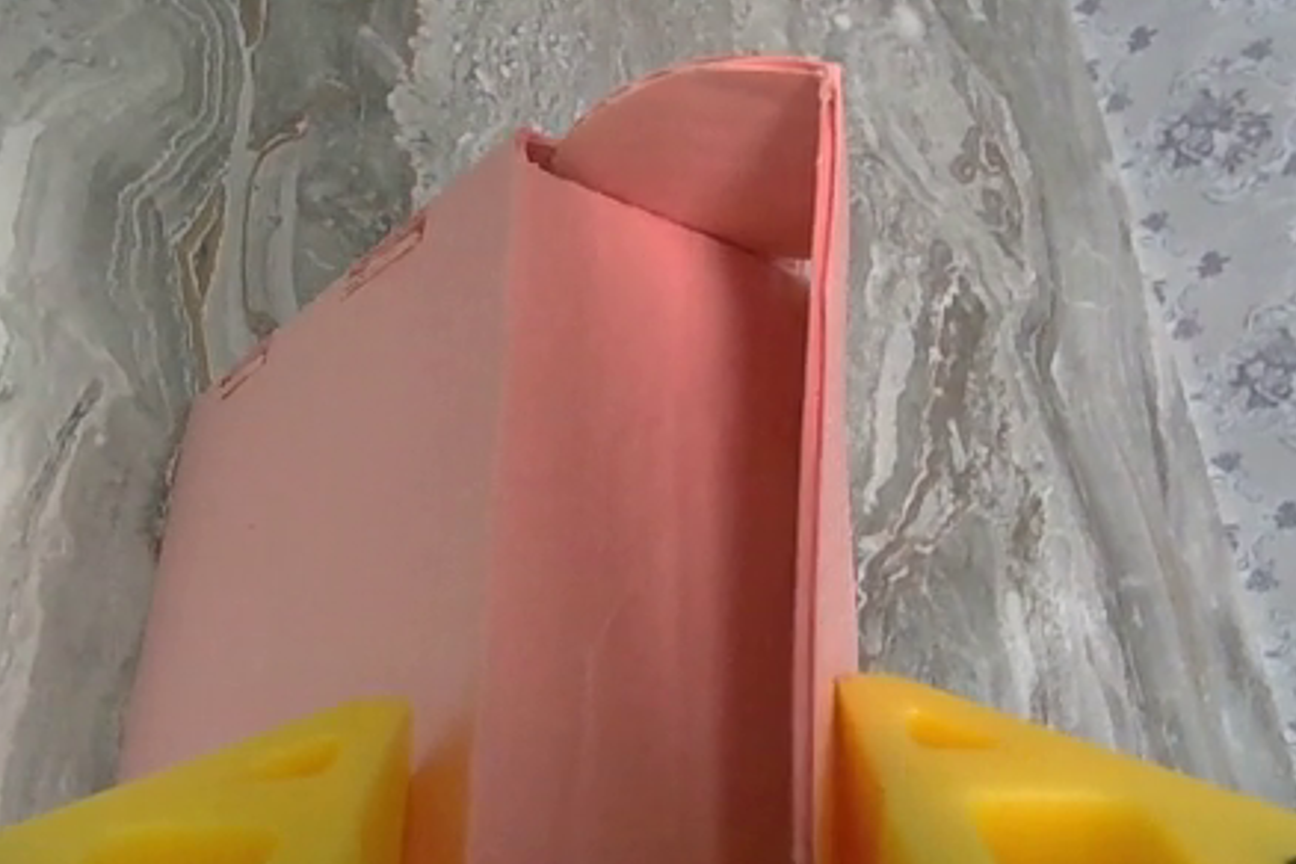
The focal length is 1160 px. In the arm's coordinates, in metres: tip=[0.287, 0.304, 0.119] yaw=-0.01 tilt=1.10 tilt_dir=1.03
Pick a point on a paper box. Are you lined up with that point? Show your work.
Paper box: at (542, 542)
Where the gripper would land, going straight down: (614, 743)
Error right in the picture ~ -0.008 m
Error up in the picture ~ 0.016 m
Picture right, in the arm's axes = (cos(yaw), sin(yaw)) = (cos(-0.01), sin(-0.01)) = (1.000, -0.010)
Picture up, in the arm's axes = (-sin(yaw), cos(yaw)) = (0.010, 1.000)
Move = error right * picture right + error up * picture up = -0.008 * (1.000, -0.010) + 0.016 * (0.010, 1.000) = (-0.008, 0.016) m
Target = tip + move = (0.287, 0.304) + (-0.008, 0.016) = (0.279, 0.320) m
Distance to move = sqrt((-0.008)**2 + 0.016**2) = 0.018 m
Lined up (within 0.02 m)? 0.018 < 0.02, so yes
